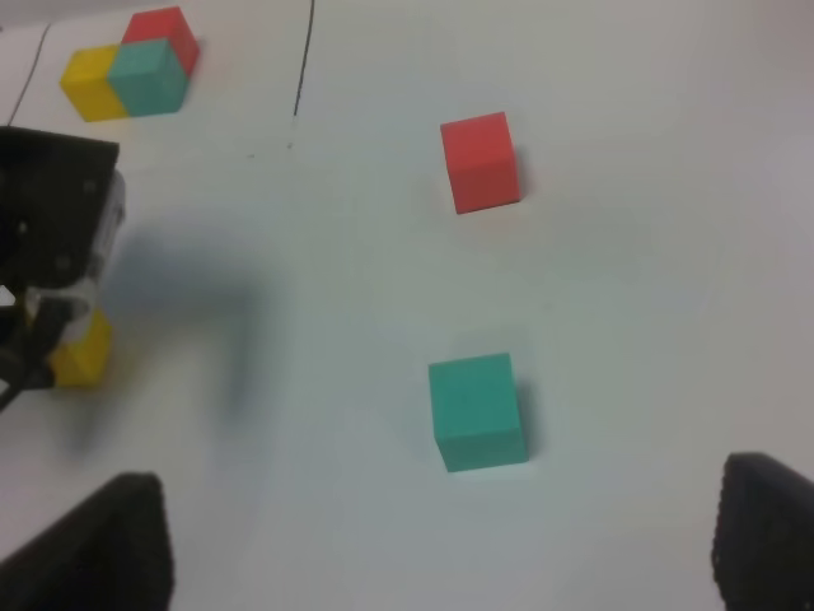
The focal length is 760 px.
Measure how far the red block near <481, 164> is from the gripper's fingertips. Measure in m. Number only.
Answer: 0.348
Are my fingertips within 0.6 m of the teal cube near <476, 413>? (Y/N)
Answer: Y.
